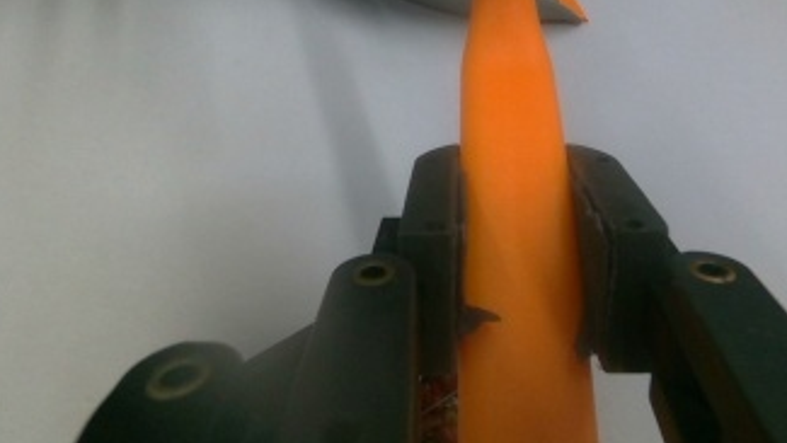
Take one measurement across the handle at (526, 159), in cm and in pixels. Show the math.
Real span ≈ 2.0 cm
Opposite edges: (458, 159), (567, 159)
Span in the image = 567 − 458 = 109 px
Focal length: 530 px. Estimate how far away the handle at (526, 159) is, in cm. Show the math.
Distance from the camera = focal length × real span / span in the image = 530 × 2.0 / 109 = 9.7 cm
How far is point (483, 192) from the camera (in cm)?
9.1
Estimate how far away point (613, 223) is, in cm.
7.6
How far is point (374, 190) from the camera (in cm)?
21.2
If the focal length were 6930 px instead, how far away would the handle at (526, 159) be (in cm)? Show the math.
Distance from the camera = focal length × real span / span in the image = 6930 × 2.0 / 109 = 127.2 cm
